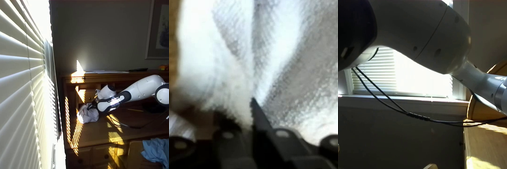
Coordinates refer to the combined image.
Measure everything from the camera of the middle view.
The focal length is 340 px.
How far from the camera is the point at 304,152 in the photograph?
122 mm

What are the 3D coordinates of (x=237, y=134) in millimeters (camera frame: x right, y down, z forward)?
(-6, 19, 130)

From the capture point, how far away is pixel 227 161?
4.11 inches

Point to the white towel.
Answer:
(323, 17)

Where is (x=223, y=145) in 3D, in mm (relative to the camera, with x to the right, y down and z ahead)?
(-11, 22, 120)

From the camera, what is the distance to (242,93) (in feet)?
0.45

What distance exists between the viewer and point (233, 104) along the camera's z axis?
13.8 cm

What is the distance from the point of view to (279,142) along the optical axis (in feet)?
0.42

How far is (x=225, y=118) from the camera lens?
0.475ft

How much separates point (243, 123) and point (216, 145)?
24 mm

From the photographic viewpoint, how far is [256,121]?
0.15m

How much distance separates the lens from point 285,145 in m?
0.12
